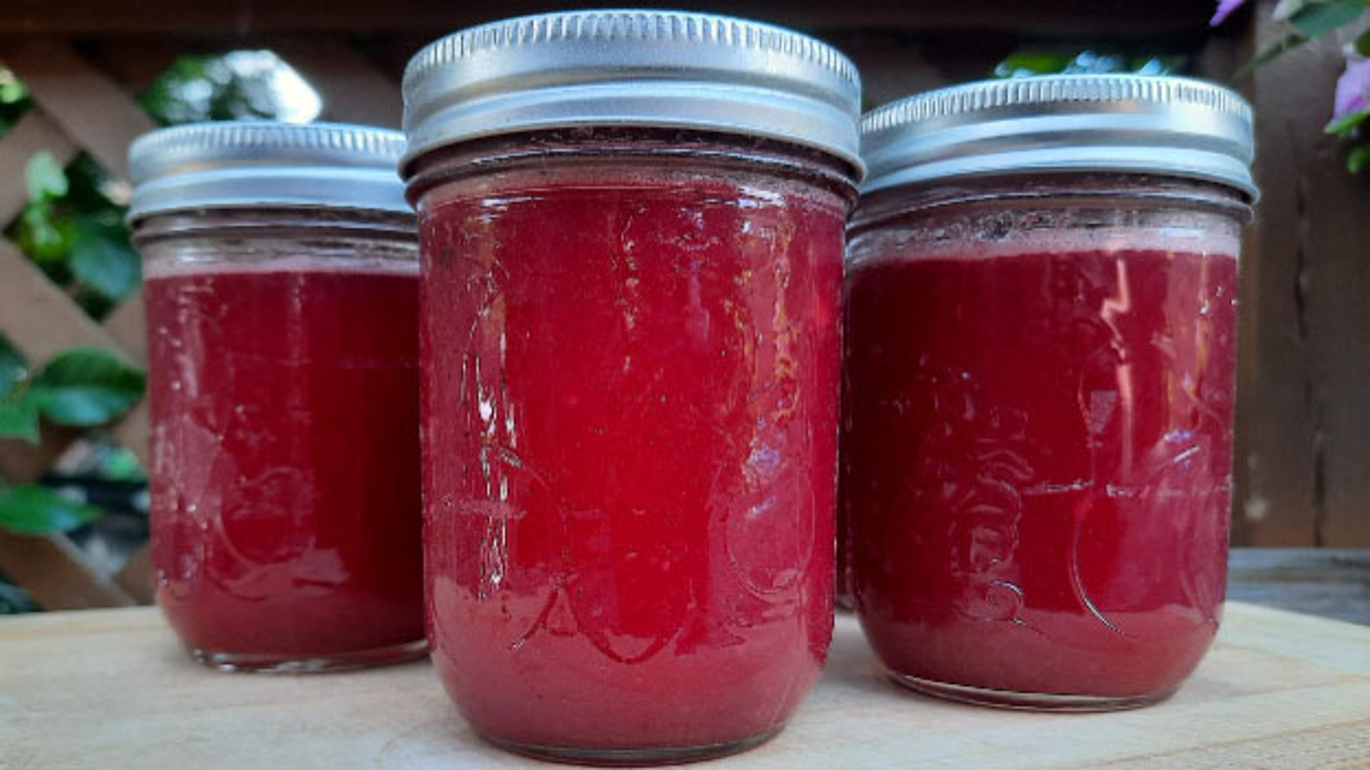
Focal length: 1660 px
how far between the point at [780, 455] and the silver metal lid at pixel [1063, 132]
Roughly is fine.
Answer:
0.08 meters
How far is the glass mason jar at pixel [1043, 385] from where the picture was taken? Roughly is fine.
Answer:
0.29 meters
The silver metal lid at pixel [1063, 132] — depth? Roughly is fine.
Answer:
0.28 meters
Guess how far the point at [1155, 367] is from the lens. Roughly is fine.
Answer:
0.29 meters
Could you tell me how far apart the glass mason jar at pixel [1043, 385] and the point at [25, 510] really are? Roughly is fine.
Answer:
0.27 meters
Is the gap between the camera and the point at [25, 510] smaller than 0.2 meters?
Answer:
no
